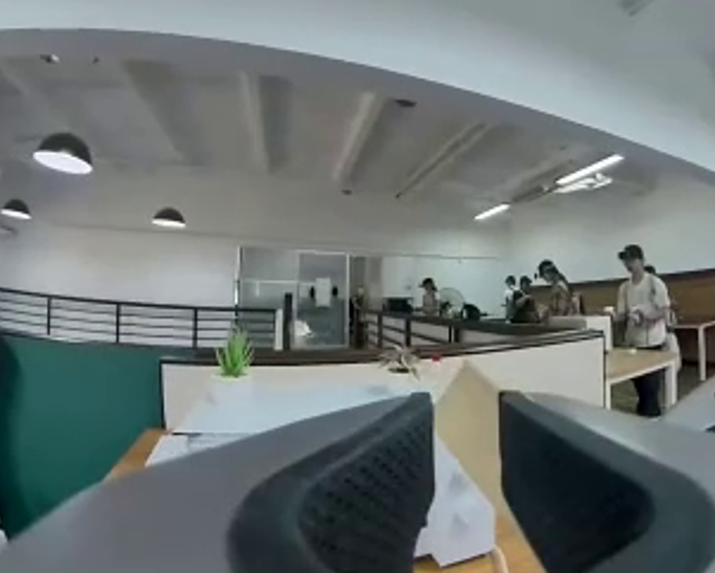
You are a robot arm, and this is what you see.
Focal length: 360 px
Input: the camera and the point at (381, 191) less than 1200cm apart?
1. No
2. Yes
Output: 2. Yes
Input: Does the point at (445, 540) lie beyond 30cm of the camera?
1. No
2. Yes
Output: 2. Yes
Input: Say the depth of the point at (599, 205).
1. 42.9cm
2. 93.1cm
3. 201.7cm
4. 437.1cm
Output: 4. 437.1cm
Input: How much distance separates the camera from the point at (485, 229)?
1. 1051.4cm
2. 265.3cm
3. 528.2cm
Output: 3. 528.2cm
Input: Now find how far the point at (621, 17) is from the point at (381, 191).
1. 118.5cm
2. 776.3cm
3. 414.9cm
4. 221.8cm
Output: 3. 414.9cm
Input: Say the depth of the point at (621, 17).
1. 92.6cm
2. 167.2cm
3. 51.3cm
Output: 2. 167.2cm
